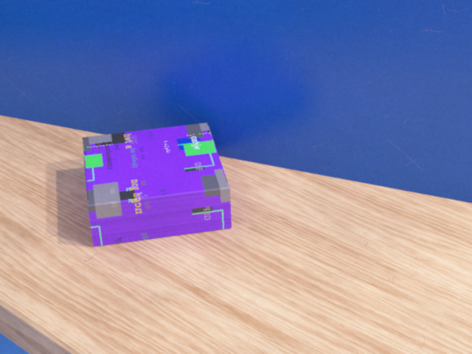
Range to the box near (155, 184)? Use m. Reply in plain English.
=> The box near (155, 184) has a depth from the camera of 0.556m.
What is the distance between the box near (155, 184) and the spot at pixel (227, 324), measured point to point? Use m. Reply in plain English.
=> The distance separating the box near (155, 184) and the spot at pixel (227, 324) is roughly 0.112m.
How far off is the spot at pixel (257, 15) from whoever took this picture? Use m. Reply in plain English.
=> The distance between the camera and the spot at pixel (257, 15) comes out to 0.576m.
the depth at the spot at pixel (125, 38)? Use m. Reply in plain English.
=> In this image, the depth of the spot at pixel (125, 38) is roughly 0.628m.
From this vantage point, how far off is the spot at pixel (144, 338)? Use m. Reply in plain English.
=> The spot at pixel (144, 338) is at a depth of 0.482m.
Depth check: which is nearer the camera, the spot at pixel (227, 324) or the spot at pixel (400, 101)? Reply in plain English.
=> The spot at pixel (227, 324) and the spot at pixel (400, 101) differ in depth, and the closer of them is the spot at pixel (227, 324).
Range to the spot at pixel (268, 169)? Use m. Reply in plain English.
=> From the lens, the spot at pixel (268, 169) is about 0.629m away.
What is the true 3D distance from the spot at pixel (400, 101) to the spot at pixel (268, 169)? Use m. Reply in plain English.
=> distance from the spot at pixel (400, 101) to the spot at pixel (268, 169) is roughly 0.113m
